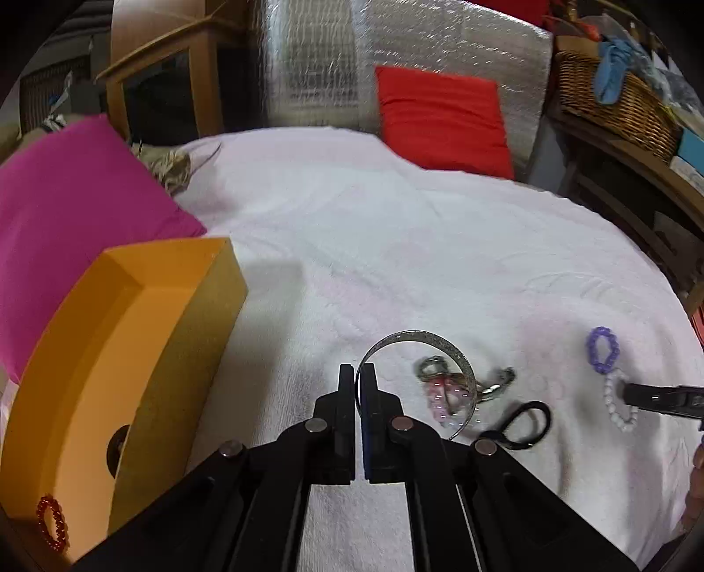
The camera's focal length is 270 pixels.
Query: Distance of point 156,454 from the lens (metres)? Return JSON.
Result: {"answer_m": 0.106}
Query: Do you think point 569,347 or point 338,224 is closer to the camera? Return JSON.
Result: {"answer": "point 569,347"}
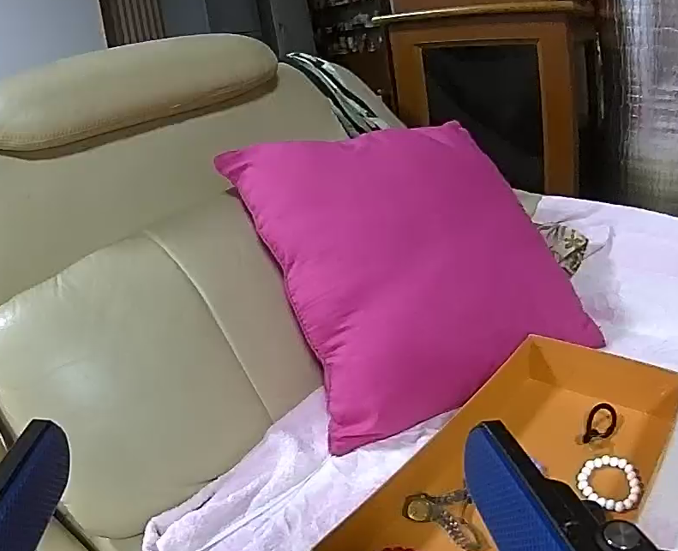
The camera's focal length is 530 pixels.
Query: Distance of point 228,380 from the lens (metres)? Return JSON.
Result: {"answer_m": 0.541}
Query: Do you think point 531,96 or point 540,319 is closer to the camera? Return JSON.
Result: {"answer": "point 540,319"}
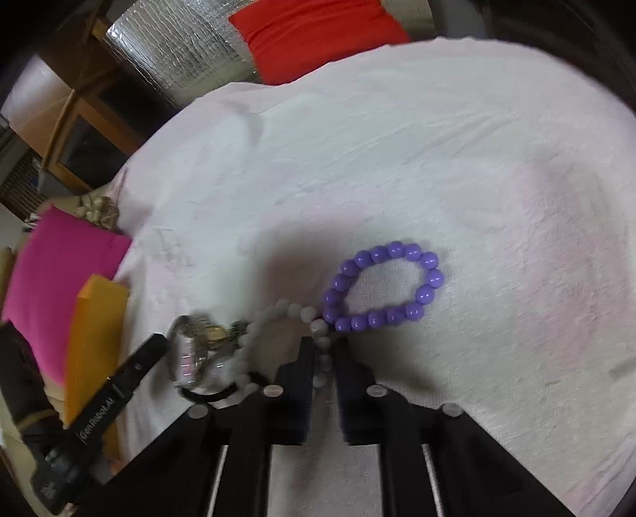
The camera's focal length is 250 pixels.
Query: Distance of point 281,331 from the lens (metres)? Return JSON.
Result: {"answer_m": 0.142}
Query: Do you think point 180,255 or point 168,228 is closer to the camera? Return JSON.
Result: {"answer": "point 180,255"}
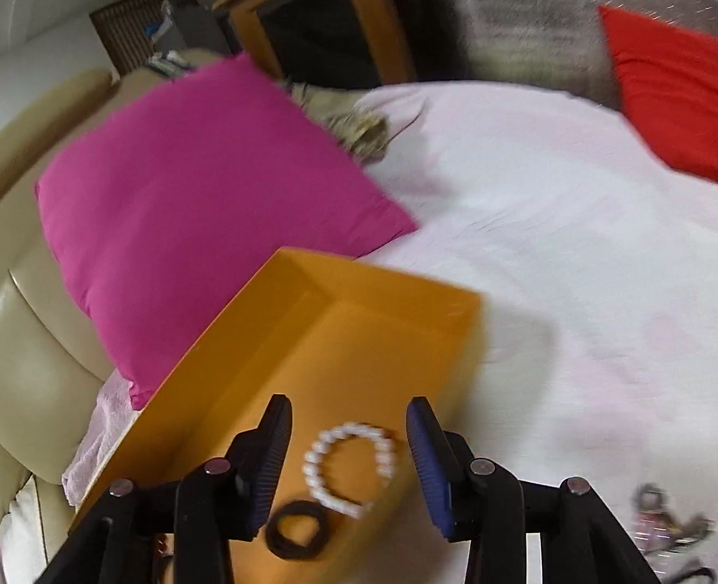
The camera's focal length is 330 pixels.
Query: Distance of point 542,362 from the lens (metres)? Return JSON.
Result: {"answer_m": 0.211}
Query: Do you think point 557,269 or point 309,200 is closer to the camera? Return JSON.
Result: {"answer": "point 557,269"}
